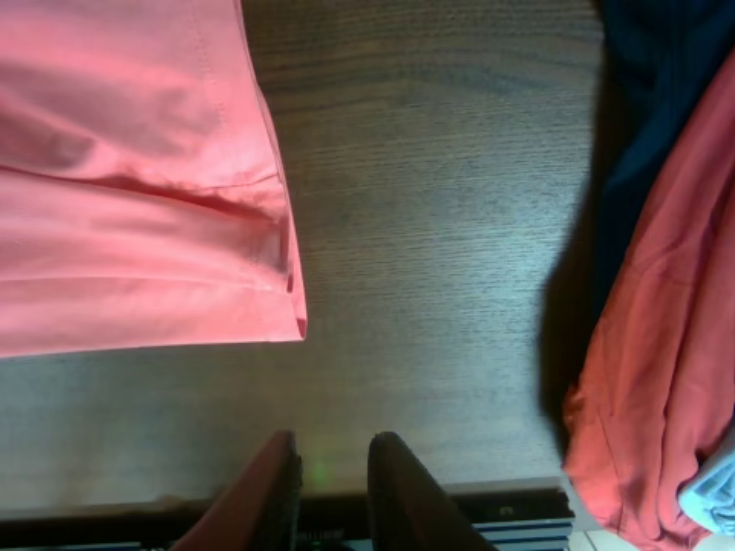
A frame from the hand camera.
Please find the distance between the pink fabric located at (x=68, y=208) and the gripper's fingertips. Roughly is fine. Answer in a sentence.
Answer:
The Euclidean distance from the gripper fingertips to the pink fabric located at (x=68, y=208) is 22 cm.
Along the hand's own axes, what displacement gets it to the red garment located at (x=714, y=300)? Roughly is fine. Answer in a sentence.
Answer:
Move 18 cm to the right, 3 cm down and 13 cm forward.
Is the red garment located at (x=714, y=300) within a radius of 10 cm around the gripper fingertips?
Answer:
Nope.
